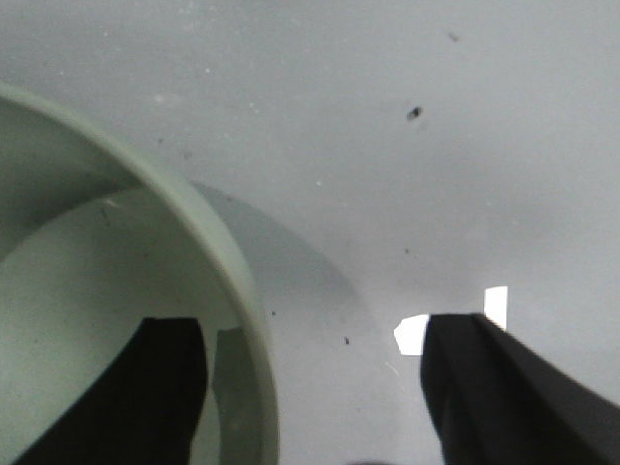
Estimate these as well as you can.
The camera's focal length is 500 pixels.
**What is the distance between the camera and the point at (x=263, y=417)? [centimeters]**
16.4 centimeters

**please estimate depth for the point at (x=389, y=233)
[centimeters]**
14.9 centimeters

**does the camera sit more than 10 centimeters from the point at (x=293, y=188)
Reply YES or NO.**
YES

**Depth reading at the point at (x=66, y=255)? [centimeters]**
15.7 centimeters

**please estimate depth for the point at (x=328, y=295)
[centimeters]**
15.4 centimeters

